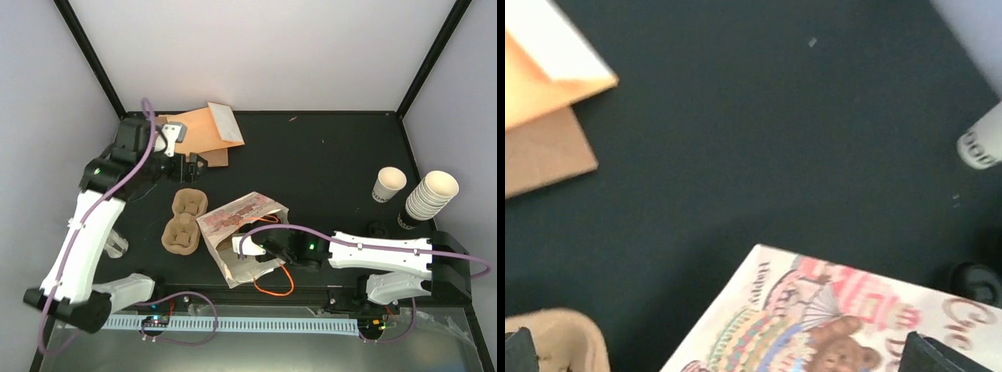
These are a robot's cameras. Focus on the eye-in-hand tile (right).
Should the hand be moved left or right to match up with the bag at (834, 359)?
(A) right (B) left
(A) right
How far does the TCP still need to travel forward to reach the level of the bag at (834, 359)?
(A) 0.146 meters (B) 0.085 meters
(A) 0.146 meters
